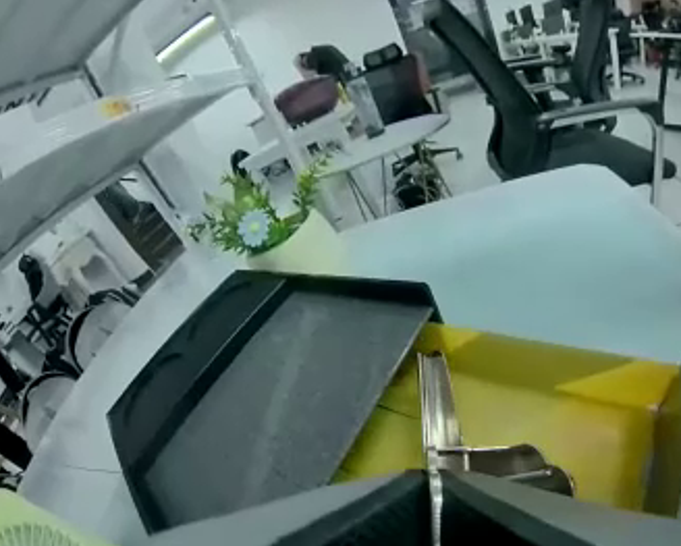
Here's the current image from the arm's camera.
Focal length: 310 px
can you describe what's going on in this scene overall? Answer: it's a tilted view of a bright office-like room, looking over a pale table with a dark tray and a yellow bin on it. a small potted plant with a blue flower sits behind them, and there are shelves on the left. office chairs and more tables fill the background.
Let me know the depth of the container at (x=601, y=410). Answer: Roughly 133 mm.
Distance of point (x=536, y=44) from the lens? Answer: 3548 mm from the camera.
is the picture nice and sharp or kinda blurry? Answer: it's a bit soft and blurry, especially toward the background.
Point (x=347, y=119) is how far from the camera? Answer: Point (x=347, y=119) sits about 1517 mm away.
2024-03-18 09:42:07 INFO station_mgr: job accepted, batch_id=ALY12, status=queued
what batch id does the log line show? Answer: the batch id is ALY12.
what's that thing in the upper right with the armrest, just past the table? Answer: a black office chair
